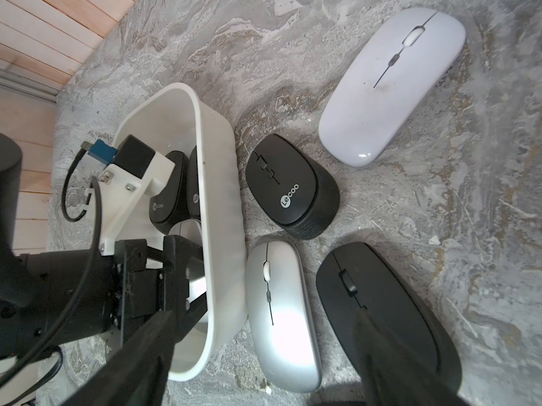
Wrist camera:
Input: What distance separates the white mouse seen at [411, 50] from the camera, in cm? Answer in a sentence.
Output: The camera sees the white mouse seen at [411, 50] at a depth of 16.3 cm.
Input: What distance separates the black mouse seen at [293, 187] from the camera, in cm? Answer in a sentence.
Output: The camera sees the black mouse seen at [293, 187] at a depth of 19.4 cm.
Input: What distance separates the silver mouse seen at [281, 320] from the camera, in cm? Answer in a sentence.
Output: The camera sees the silver mouse seen at [281, 320] at a depth of 19.4 cm.
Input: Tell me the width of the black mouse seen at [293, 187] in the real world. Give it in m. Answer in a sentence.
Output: The real-world width of the black mouse seen at [293, 187] is close to 0.057 m.
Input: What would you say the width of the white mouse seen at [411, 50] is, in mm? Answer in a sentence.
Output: The white mouse seen at [411, 50] has a width of 56 mm.
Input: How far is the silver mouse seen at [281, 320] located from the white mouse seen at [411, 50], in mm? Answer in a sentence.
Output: Taking depth into account, the silver mouse seen at [281, 320] and the white mouse seen at [411, 50] are 206 mm apart.
